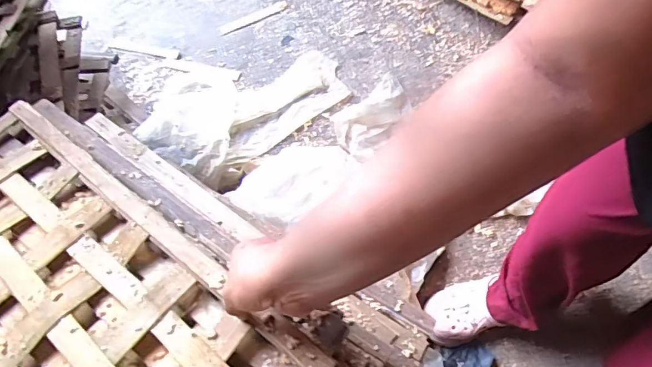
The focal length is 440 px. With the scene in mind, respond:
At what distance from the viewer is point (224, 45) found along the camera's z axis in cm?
134.9

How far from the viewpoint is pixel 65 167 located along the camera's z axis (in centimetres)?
52.4

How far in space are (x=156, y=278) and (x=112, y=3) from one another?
4.391ft

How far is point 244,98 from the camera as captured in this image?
122.1cm

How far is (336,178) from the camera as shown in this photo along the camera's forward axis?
39.08 inches

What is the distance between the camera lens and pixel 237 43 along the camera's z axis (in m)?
1.352

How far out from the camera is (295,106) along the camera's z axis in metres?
1.211

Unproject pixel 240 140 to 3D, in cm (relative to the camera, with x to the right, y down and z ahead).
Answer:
(-22.2, -11.2, 114.7)

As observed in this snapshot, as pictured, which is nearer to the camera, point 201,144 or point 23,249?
point 23,249

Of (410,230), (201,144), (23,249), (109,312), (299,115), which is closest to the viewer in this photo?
(410,230)

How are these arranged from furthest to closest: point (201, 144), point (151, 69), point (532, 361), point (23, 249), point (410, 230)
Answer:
point (151, 69), point (201, 144), point (532, 361), point (23, 249), point (410, 230)

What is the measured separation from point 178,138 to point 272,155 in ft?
0.746

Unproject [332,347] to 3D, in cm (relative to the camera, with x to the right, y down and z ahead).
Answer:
(0.6, 15.3, 41.5)

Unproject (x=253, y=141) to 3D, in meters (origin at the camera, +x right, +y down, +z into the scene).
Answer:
(-0.189, -0.109, 1.154)

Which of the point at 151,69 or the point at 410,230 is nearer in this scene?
the point at 410,230

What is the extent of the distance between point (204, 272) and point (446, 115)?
28.2cm

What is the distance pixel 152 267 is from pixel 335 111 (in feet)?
2.677

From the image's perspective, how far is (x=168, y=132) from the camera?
1025mm

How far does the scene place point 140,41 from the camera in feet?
4.453

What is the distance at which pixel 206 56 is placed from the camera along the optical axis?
4.361 feet

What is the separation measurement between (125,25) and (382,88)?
841 millimetres

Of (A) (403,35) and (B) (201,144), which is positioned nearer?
(B) (201,144)

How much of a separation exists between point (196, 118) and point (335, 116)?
0.353 metres
